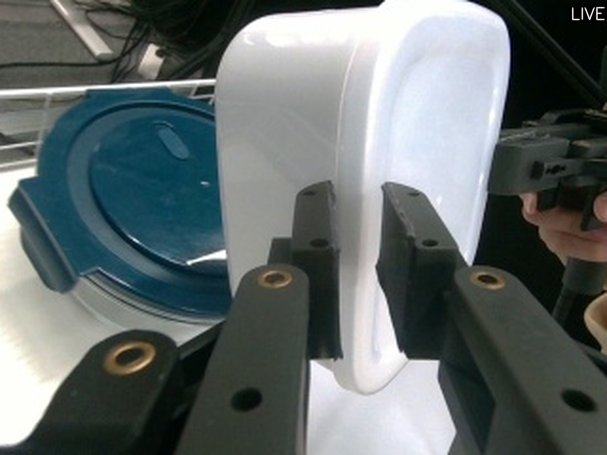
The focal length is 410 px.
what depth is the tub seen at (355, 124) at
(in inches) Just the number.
4.4
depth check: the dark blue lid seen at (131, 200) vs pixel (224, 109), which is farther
dark blue lid seen at (131, 200)
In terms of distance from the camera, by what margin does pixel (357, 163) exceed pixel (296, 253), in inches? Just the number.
1.4
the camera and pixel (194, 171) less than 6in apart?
no
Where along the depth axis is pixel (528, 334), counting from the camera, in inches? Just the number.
2.4
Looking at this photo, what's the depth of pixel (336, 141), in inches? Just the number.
4.7
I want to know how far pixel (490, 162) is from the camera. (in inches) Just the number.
7.5
